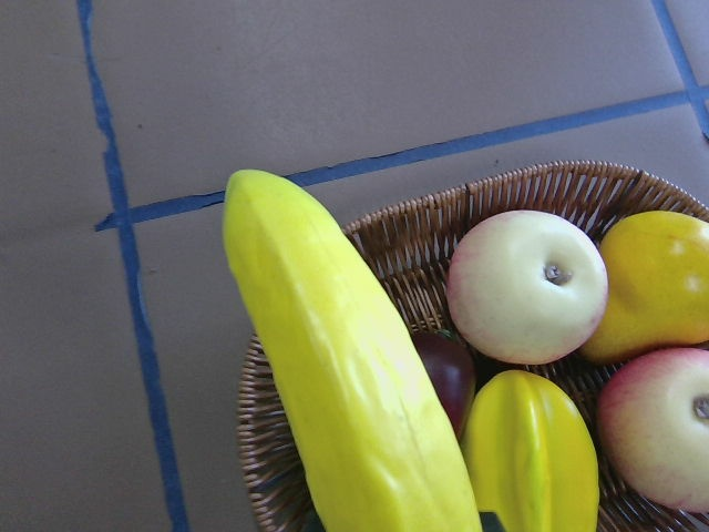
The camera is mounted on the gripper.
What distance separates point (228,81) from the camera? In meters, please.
That's 0.341 meters.
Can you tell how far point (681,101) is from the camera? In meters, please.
About 0.366 meters from the camera.
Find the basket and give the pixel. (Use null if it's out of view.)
(421,221)
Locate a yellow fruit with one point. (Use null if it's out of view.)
(653,287)
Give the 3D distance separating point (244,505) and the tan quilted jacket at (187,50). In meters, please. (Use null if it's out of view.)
null
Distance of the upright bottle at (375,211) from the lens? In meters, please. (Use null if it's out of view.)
null
